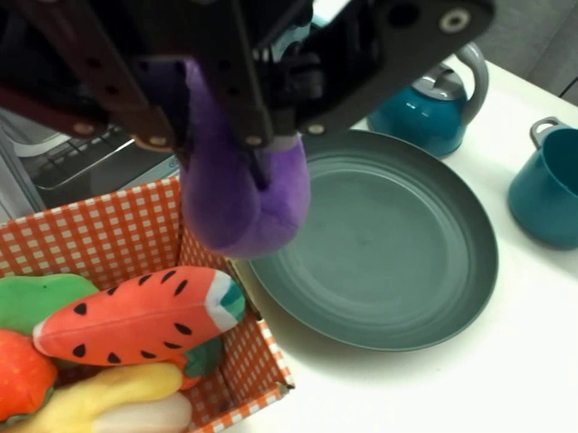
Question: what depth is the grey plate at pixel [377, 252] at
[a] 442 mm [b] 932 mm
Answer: a

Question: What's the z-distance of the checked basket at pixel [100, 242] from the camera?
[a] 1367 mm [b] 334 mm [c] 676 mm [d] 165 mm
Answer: b

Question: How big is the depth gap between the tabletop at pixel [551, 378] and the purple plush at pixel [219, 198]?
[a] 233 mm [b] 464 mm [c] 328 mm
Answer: a

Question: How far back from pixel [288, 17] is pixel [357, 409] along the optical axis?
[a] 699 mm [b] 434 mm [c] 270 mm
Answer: c

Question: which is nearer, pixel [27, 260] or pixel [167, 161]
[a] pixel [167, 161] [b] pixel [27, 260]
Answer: b

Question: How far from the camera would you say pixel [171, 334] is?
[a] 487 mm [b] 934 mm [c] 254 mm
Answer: c

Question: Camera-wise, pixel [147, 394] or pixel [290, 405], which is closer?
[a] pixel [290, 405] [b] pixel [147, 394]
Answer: b

